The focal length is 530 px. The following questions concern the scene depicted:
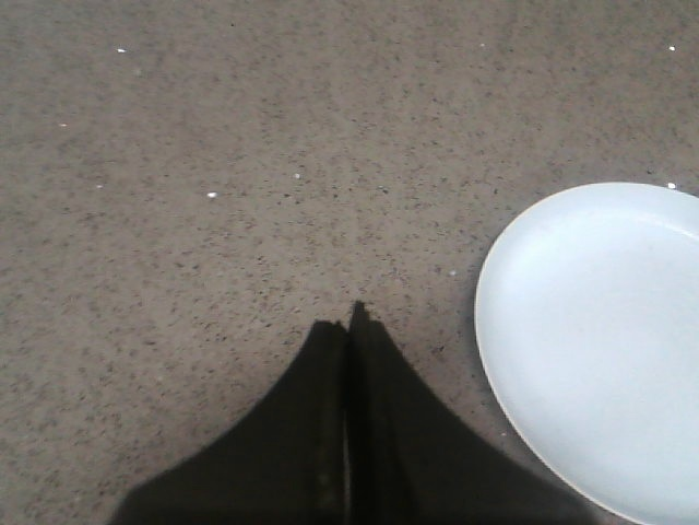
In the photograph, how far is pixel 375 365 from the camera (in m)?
0.097

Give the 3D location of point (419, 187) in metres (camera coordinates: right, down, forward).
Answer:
(0.045, -0.033, 0.349)

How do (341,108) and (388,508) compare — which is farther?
(341,108)

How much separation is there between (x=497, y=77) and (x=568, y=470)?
10.49 inches

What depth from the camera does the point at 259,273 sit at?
32.2cm

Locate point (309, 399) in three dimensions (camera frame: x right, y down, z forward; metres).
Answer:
(-0.006, 0.025, 0.084)

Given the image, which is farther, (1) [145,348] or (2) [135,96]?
(2) [135,96]

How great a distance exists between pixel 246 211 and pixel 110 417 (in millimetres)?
140

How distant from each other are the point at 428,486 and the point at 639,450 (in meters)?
0.256

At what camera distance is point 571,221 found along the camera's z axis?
1.061ft

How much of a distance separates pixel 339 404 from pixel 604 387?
0.243 meters

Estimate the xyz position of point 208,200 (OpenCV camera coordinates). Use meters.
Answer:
(-0.093, -0.024, 0.349)

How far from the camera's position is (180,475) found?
6.3 cm

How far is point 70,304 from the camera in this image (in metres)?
0.317

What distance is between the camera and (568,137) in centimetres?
36.5

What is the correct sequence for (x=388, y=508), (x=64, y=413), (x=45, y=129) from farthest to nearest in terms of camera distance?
(x=45, y=129), (x=64, y=413), (x=388, y=508)

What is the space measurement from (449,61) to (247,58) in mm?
153

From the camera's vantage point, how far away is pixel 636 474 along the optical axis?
26.1 cm

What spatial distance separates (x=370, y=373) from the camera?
0.094m

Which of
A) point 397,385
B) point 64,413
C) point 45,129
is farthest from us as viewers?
point 45,129

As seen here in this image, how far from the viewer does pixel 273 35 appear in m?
0.421

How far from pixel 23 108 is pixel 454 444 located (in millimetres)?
424

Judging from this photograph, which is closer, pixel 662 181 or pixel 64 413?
pixel 64 413
